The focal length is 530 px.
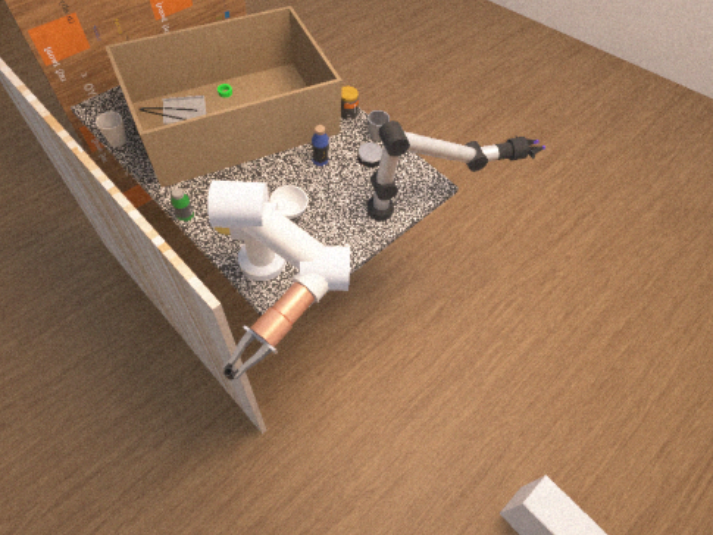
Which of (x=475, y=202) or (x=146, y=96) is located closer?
(x=146, y=96)

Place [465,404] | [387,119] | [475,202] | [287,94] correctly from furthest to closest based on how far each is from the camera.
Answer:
[475,202] > [465,404] > [387,119] > [287,94]

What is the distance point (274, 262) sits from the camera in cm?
147.0

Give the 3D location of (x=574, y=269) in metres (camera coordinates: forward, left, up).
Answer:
(2.400, -1.010, -0.010)

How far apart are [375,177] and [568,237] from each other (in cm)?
138.9

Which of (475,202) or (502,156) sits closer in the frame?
(502,156)

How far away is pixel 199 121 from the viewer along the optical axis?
1.489 metres

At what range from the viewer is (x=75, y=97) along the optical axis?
6.036 ft

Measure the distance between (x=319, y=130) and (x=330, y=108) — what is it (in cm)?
11.7

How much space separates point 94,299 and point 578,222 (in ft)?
7.272

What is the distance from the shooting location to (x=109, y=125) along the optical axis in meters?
1.691

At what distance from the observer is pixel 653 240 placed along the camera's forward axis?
2513mm

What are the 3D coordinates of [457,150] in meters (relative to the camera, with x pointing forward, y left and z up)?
(1.499, -0.293, 0.335)

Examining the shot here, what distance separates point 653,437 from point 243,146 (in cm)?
186.9

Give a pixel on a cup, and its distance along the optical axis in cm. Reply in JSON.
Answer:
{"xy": [112, 128], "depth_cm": 162.7}

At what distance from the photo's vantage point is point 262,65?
1.906 meters

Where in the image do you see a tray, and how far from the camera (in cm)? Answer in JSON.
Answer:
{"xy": [184, 103], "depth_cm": 181.2}

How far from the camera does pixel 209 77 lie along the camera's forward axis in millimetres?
1850

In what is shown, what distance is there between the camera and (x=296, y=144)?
5.699ft

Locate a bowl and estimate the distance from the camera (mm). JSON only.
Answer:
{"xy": [290, 200], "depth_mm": 1620}
